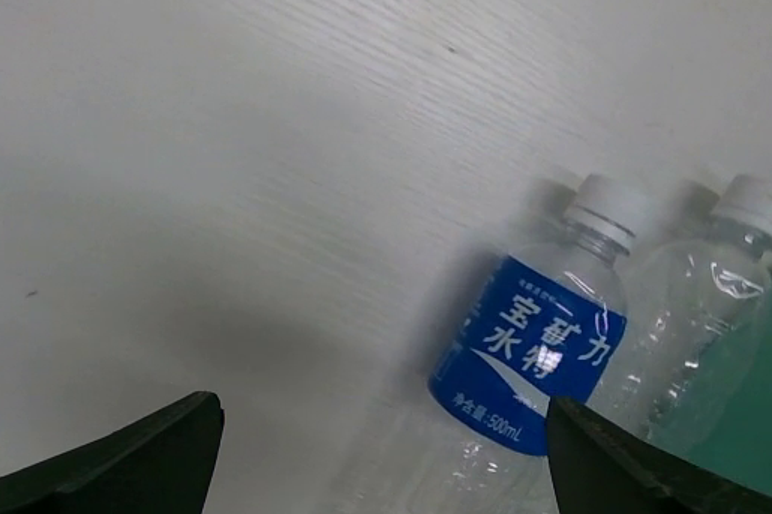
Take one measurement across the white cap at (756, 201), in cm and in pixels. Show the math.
Actual size ≈ 1.8 cm
Opposite edges: (748, 224), (765, 181)
Size in pixels = √((765 − 748)² + (224 − 181)²) = 46 px
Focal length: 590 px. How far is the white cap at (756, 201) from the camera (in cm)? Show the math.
Distance = focal length × actual size / size in pixels = 590 × 1.8 / 46 = 23.1 cm
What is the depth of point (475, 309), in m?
0.24
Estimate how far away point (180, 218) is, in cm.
24.5
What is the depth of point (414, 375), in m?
0.29
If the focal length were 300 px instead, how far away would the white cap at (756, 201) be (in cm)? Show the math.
Distance = focal length × actual size / size in pixels = 300 × 1.8 / 46 = 11.7 cm
